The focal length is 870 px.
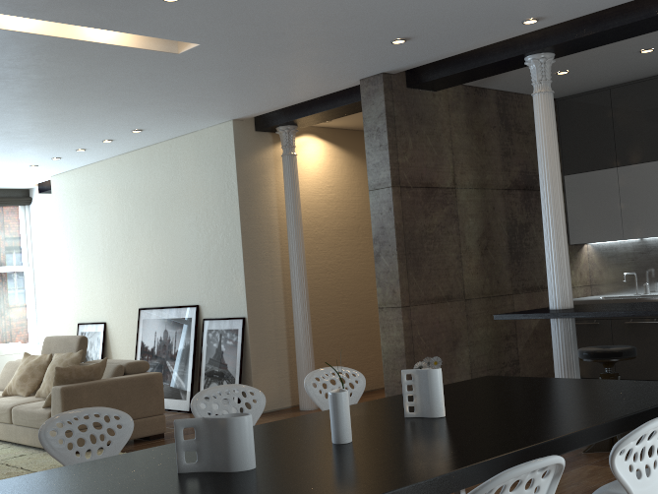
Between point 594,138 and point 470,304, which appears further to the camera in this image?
point 594,138

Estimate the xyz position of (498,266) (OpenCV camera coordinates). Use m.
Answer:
(1.58, 0.18, 8.30)

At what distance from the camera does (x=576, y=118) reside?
29.9 feet

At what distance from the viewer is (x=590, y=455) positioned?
589cm

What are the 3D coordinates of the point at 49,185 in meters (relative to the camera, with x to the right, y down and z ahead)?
(-4.01, -0.88, 12.33)

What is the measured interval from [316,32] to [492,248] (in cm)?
313

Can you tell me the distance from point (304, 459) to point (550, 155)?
460cm

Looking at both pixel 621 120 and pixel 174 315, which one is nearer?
pixel 621 120

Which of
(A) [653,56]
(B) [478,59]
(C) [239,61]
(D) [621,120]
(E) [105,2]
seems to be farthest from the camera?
(D) [621,120]

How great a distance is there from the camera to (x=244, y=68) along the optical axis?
6.82 m

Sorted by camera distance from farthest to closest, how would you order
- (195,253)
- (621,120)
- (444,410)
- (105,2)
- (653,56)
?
(195,253)
(621,120)
(653,56)
(105,2)
(444,410)

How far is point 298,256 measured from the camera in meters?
8.86

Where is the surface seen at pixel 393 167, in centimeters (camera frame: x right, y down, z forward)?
(54, -66, 738)

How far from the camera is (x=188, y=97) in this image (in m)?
7.68

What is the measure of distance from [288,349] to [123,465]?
628cm

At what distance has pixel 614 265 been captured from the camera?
30.4 feet

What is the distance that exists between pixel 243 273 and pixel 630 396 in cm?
561

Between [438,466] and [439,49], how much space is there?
4.82m

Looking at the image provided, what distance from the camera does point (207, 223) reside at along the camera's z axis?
9.20 m

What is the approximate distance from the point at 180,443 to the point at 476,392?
1.75 metres

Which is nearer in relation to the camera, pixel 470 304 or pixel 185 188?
pixel 470 304

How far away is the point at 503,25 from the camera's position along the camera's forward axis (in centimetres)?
628

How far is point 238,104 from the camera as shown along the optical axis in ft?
26.8
